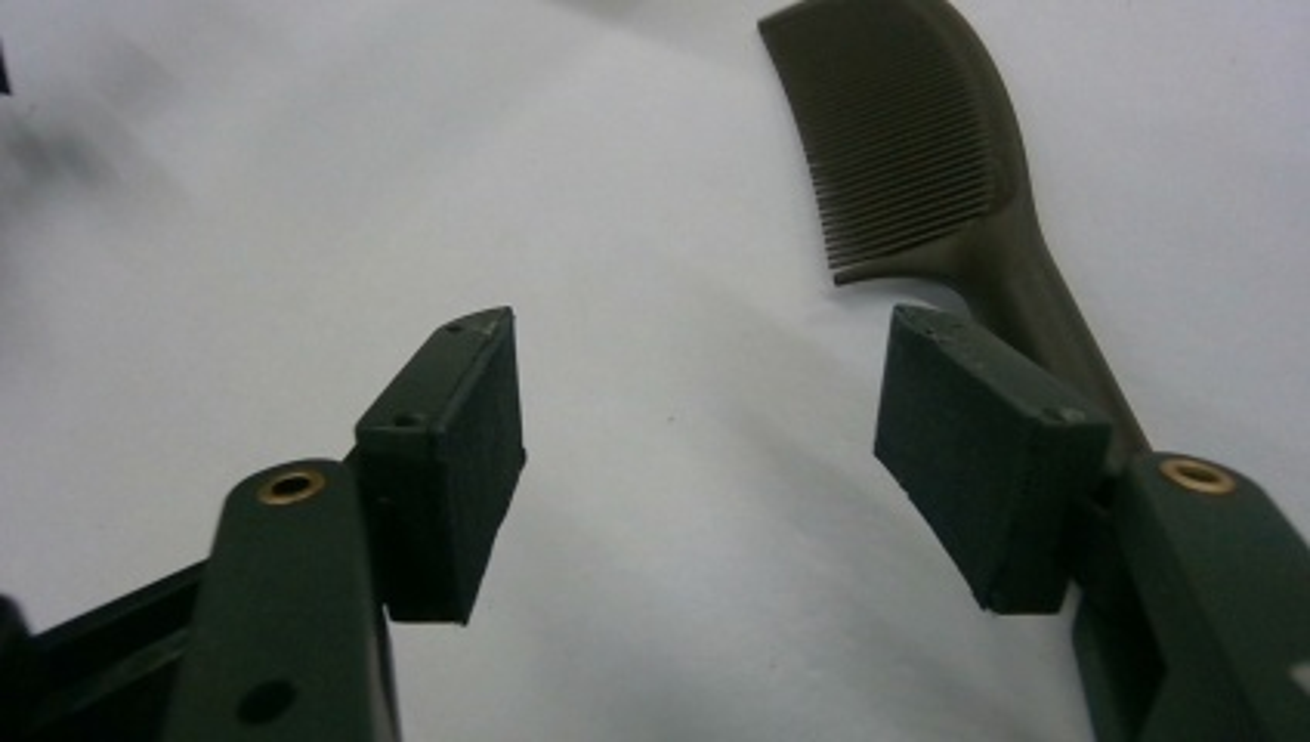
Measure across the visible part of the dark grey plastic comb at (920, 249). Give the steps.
Real span ≈ 4.6 cm
Edge pixels: (840, 282), (1034, 203)
Span in pixels = √((1034 − 840)² + (282 − 203)²) = 209 px
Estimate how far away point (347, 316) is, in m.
0.209
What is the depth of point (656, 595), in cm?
14.6
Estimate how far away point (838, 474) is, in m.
0.146
